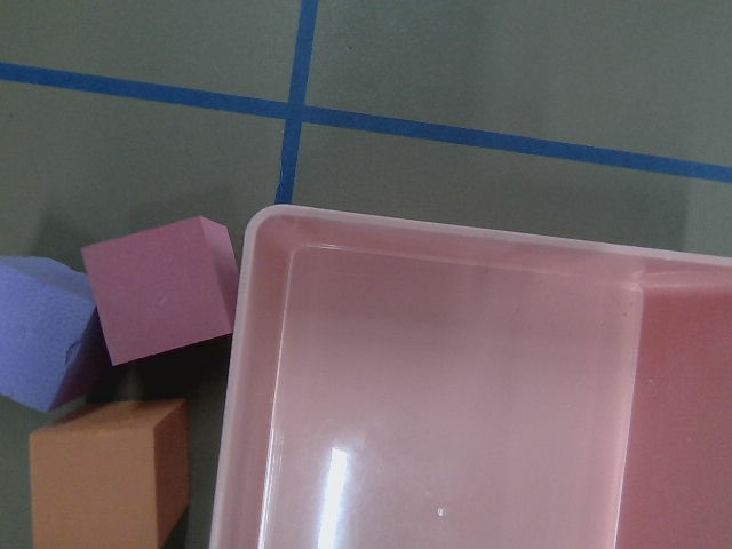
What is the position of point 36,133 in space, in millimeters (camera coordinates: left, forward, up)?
(195, 310, 82)

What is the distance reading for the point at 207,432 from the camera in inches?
12.55

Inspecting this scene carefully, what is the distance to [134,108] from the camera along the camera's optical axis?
0.314m

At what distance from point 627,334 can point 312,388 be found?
200 millimetres

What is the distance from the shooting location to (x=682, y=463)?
0.290 m

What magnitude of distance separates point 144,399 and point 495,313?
0.219 meters

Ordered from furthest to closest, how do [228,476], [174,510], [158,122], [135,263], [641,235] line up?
[641,235] > [158,122] > [174,510] > [135,263] > [228,476]

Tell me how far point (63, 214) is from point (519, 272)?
0.904 feet

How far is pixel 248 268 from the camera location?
0.220 metres

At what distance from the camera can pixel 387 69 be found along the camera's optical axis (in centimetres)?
32.4

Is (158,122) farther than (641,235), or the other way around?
(641,235)

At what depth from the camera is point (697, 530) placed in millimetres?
277

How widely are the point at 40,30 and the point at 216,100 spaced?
0.361ft

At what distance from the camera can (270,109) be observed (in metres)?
0.319

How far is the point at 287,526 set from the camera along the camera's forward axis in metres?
0.320

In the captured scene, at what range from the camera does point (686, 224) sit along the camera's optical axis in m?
0.338

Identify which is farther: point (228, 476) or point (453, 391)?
point (453, 391)

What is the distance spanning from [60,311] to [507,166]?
26.3 centimetres

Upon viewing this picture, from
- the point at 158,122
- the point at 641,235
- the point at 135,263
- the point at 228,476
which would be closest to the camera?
the point at 228,476

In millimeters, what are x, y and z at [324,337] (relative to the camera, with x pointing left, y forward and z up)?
(26, 321, -40)

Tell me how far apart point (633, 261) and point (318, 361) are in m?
0.181

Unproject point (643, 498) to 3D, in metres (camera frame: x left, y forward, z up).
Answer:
(-0.166, 0.315, -0.135)

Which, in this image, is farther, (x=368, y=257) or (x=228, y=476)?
(x=368, y=257)
